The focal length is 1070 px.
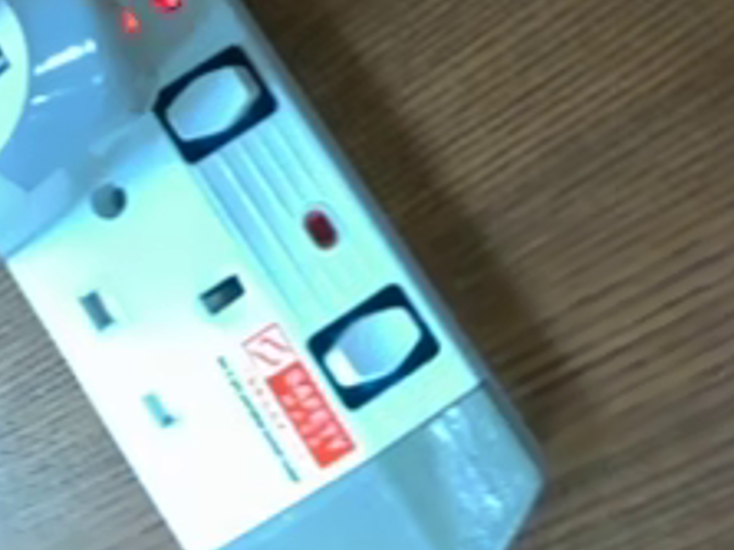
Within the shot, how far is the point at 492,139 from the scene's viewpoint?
0.212 m

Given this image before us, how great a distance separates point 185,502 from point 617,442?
84mm

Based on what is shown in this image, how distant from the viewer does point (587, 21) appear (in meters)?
0.206

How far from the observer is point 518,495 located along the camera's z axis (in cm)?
20.0

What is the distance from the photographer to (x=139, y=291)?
20.2 cm

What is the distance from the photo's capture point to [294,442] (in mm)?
200

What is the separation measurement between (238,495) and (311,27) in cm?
9.3

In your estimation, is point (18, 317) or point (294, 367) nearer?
point (294, 367)

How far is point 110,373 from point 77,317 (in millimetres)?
13

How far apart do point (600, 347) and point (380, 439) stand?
0.159ft

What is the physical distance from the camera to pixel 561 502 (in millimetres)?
219

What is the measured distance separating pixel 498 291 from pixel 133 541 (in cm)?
9.7

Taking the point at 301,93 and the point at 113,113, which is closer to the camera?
the point at 113,113

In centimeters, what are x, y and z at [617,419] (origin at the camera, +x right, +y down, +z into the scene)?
(4.8, 2.7, 21.5)

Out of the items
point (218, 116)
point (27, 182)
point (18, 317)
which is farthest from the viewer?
point (18, 317)

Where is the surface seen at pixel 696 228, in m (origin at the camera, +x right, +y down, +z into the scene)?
(0.062, -0.009, 0.207)

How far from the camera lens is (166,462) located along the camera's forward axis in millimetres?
205

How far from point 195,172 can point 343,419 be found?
0.053 metres

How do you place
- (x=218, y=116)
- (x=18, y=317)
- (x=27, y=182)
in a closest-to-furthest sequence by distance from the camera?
(x=27, y=182) < (x=218, y=116) < (x=18, y=317)

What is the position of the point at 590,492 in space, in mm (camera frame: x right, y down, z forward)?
(43, 42, 217)

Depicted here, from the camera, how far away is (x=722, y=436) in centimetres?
21.2

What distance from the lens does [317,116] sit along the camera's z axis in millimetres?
207

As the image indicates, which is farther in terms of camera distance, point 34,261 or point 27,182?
point 34,261
